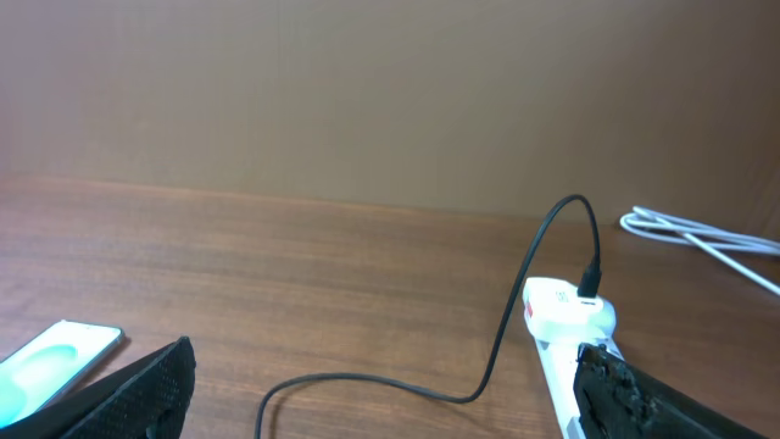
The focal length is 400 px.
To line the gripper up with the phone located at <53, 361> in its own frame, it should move 267 mm to the left and 163 mm down.
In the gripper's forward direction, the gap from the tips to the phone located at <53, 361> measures 163 mm.
